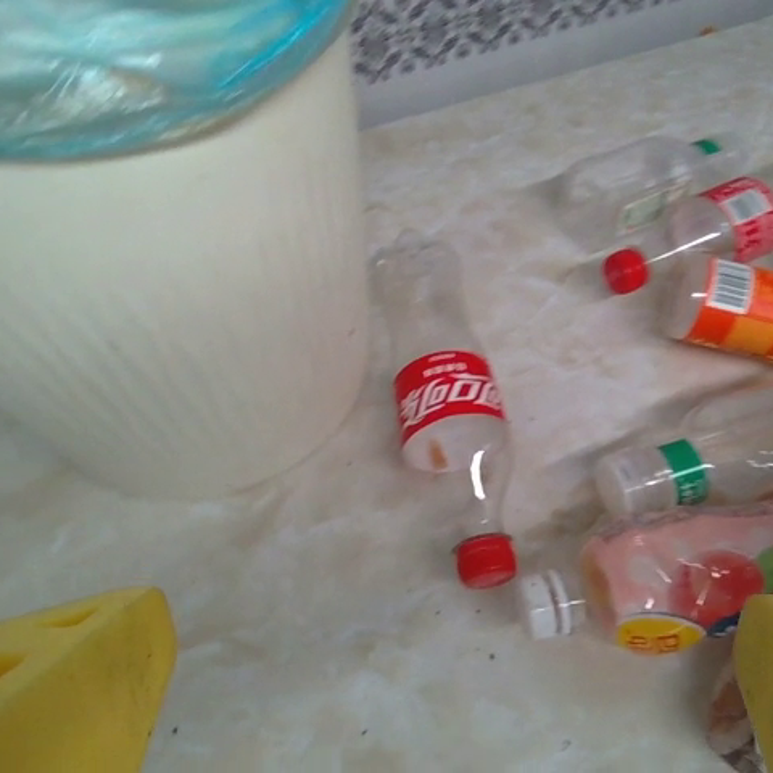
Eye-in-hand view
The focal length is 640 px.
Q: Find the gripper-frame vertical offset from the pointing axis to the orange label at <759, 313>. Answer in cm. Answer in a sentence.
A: For the arm to point straight at the orange label at <759, 313>, its up/down shift in the gripper frame is 5.7 cm down.
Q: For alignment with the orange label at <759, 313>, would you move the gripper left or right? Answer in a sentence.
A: With the gripper as reference, the orange label at <759, 313> sits to the right.
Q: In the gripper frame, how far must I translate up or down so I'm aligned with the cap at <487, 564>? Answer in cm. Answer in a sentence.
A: The gripper's vertical error to the cap at <487, 564>, expressed in its own frame, is 14.2 cm down.
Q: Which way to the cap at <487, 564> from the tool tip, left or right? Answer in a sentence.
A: In the photo, the cap at <487, 564> is found to the right of the gripper.
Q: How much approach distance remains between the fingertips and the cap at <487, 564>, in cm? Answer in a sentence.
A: Measured along the approach axis, the fingertips are short of the cap at <487, 564> by 17.5 cm.
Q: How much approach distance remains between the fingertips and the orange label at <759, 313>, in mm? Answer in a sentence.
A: Along the tool axis, the orange label at <759, 313> sits beyond the tool tip by 309 mm.
